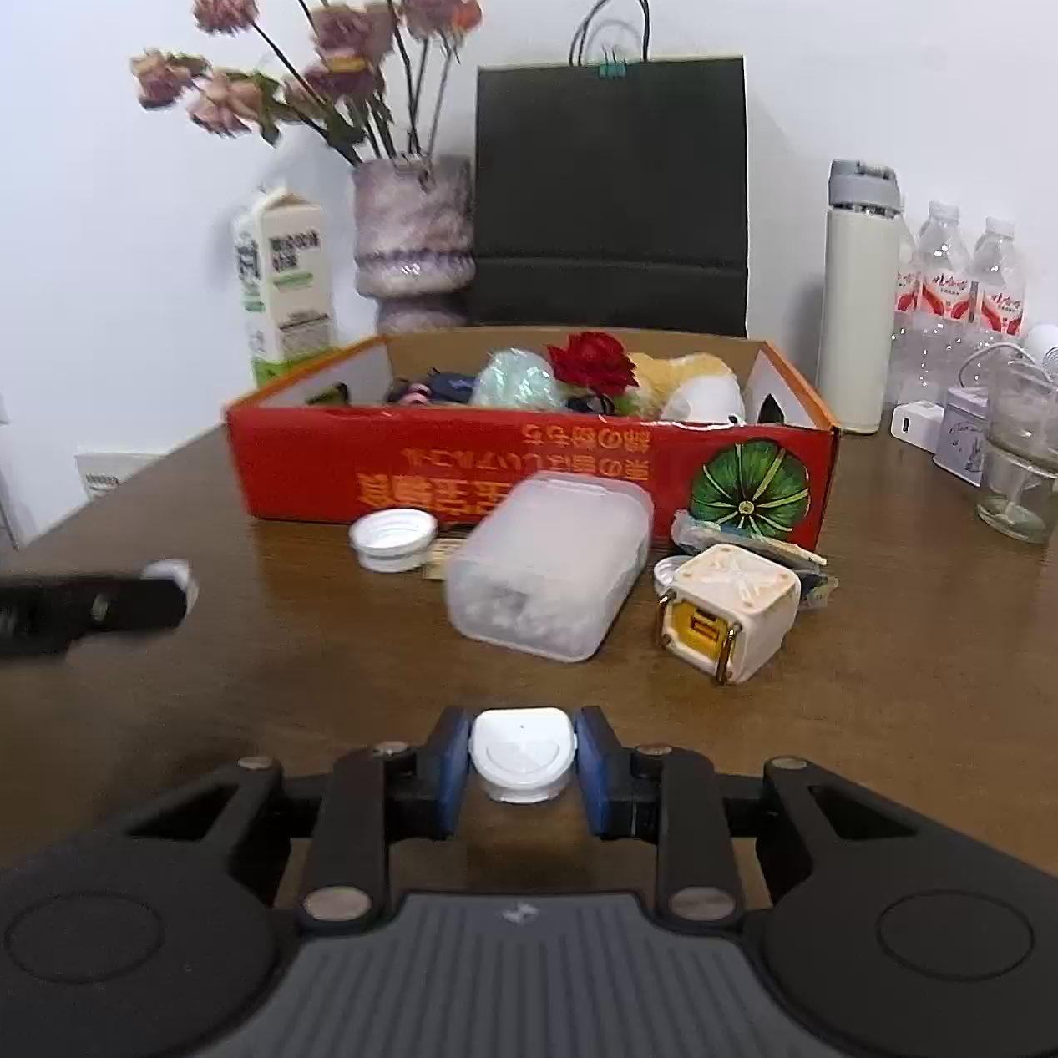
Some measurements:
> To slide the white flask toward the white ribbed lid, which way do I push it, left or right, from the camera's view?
left
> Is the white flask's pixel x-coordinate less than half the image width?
no
